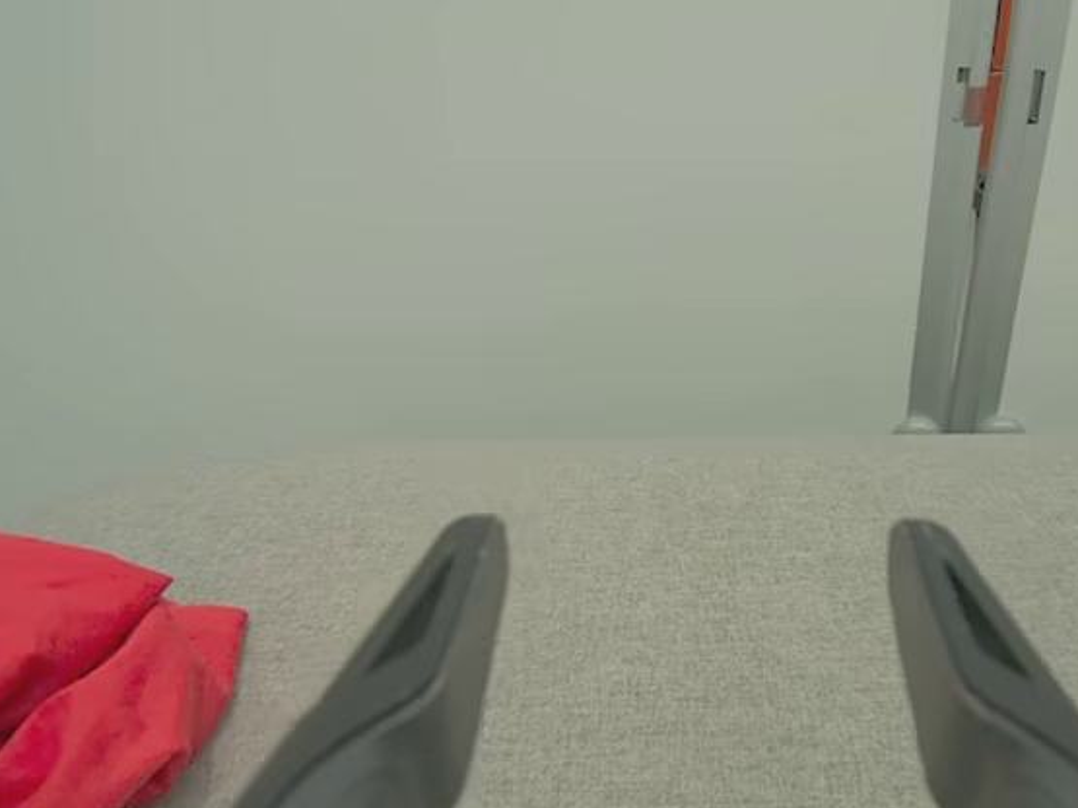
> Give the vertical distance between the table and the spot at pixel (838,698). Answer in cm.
~0.0 cm.
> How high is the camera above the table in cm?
~20.1 cm.
